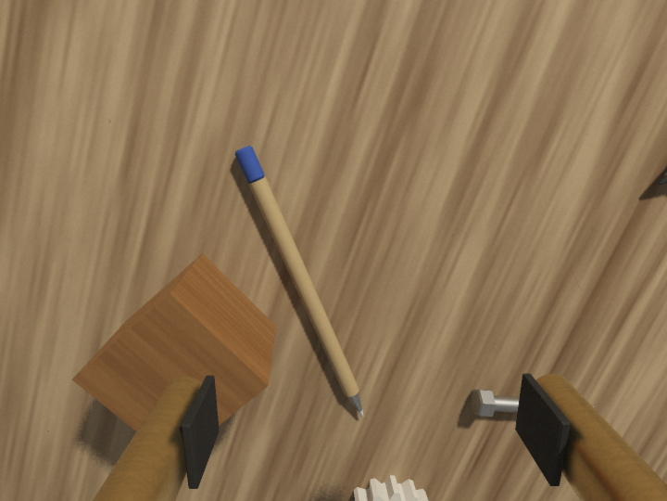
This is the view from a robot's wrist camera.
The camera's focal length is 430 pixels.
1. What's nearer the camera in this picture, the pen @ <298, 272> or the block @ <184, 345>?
block
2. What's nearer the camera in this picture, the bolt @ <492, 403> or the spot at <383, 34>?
spot at <383, 34>
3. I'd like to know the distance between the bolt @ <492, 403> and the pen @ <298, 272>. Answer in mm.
119
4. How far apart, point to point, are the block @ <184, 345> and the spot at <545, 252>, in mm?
169
